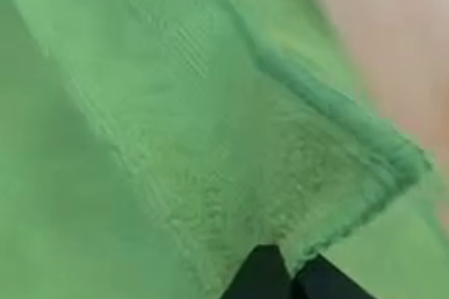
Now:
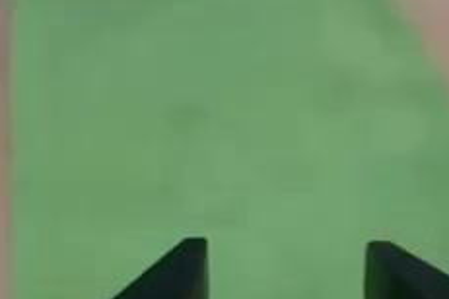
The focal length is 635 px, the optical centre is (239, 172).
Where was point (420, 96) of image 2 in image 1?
[355, 81]
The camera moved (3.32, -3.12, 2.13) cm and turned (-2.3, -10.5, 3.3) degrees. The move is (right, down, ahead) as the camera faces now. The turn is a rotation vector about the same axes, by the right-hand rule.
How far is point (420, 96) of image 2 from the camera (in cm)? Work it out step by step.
In image 1: (355, 81)
Lens distortion: small
Corrected for the turn = (355, 81) rotated by (2.3, 10.5, -3.3) degrees = (475, 39)
Disparity in y = 39 - 96 = -57 px
Pixels from centre = 39 - 172 = -133 px
Depth = (focal length × move down - pixels from centre × move ahead) / disparity = (635 × (-3.12) - (-133) × 2.13) / (-57) = (-1981.2 - (-283.29)) / (-57) = -1697.91 / (-57) = 29.8 cm
